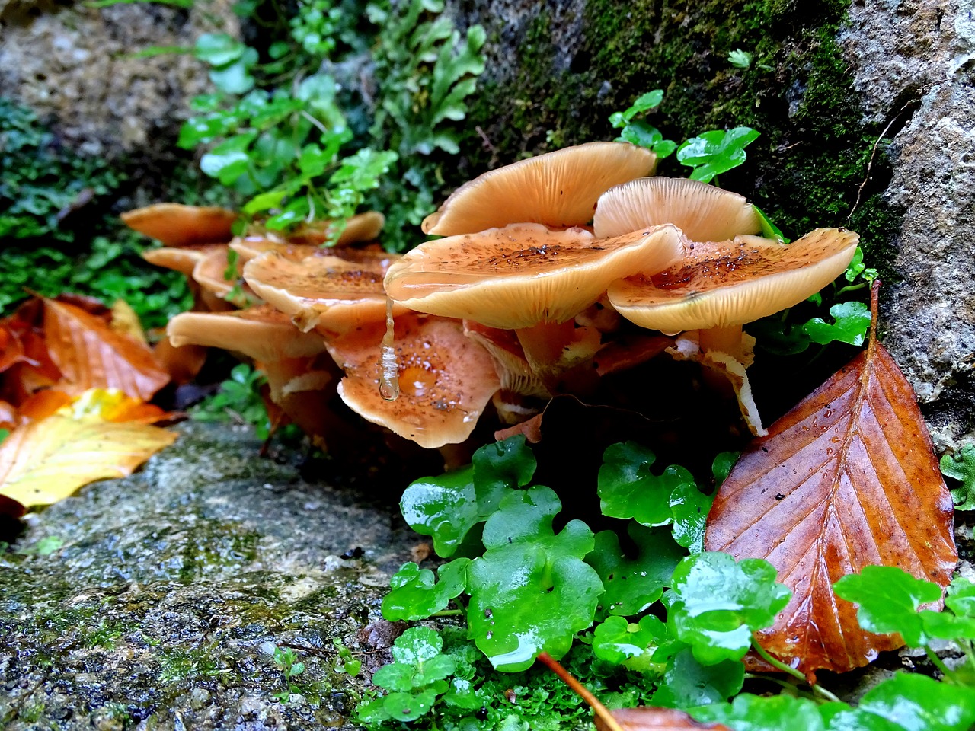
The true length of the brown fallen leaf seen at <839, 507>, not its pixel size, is 8 centimeters.
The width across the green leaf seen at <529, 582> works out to 3 centimeters.
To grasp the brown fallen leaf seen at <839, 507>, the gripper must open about 5 centimeters.
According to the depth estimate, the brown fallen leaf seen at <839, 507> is 18 centimeters from the camera.
